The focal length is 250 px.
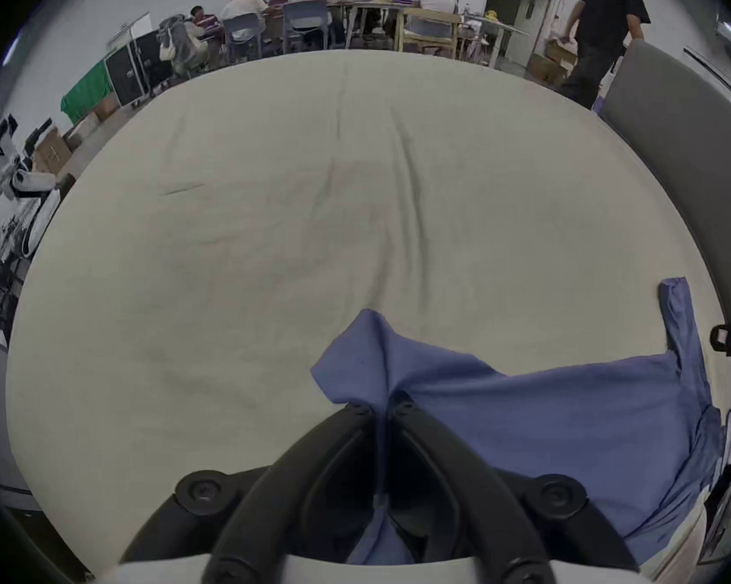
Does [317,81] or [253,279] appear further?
[317,81]

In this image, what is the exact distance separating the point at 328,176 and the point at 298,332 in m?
0.181

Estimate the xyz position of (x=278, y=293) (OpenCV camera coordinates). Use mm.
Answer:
(-74, 1, 204)

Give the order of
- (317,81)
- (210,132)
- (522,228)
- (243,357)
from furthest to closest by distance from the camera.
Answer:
(317,81)
(210,132)
(522,228)
(243,357)

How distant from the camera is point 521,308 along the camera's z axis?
199 millimetres

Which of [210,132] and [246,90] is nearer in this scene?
[210,132]

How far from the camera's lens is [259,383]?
17.2 centimetres

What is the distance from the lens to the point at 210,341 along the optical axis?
7.27 inches

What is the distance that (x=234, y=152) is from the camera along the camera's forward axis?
29.8 centimetres

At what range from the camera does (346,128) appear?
0.318m

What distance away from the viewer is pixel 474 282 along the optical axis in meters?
0.210

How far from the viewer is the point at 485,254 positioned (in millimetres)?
223

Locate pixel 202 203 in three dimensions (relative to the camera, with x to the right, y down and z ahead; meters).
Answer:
(-0.203, -0.106, 0.253)

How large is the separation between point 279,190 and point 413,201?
15.1 cm

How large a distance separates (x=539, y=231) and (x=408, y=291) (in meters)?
0.185

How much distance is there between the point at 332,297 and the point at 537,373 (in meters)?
0.187

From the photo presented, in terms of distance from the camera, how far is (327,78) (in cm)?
44.1

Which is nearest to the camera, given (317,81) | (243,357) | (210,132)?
(243,357)

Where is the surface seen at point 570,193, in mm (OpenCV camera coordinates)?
(317, -153, 278)

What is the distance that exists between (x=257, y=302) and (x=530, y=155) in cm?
45.3

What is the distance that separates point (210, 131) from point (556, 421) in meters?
0.636

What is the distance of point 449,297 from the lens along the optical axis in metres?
0.204

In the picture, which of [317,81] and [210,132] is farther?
[317,81]
